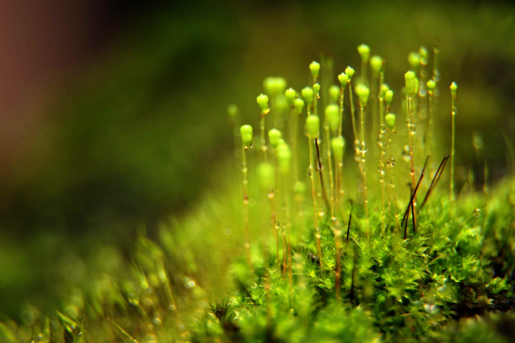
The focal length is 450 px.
Tell me how long the thin stalk at (245, 208) is, end to end. Answer: 1.1 cm
wondering how long the yellow-green stalk at (337, 224) is Answer: 1.2 cm
